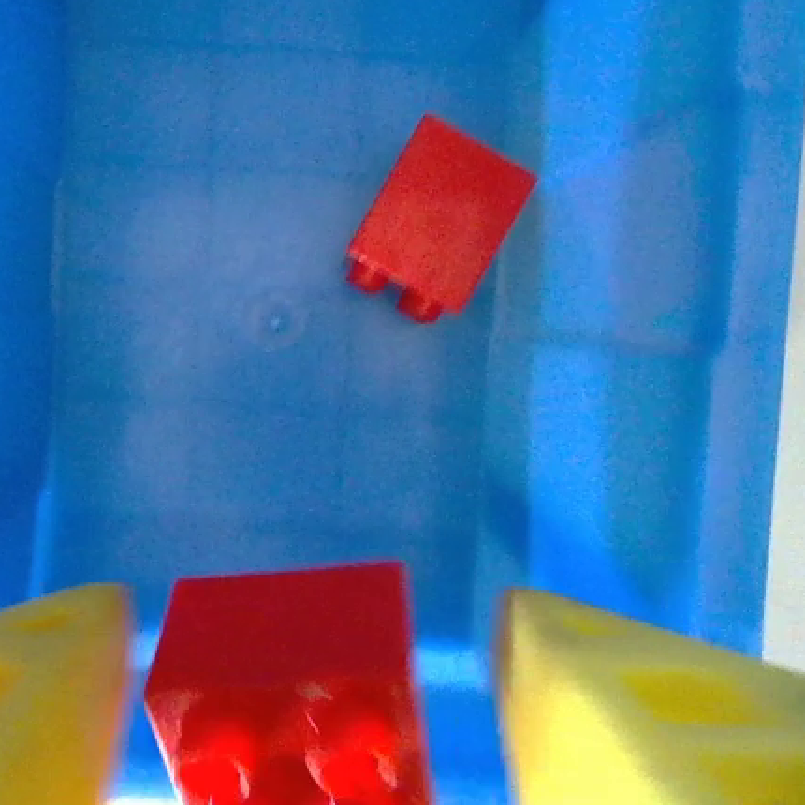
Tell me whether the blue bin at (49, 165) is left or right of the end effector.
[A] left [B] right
[A] left
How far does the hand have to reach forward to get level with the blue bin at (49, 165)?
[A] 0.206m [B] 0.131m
[B] 0.131m
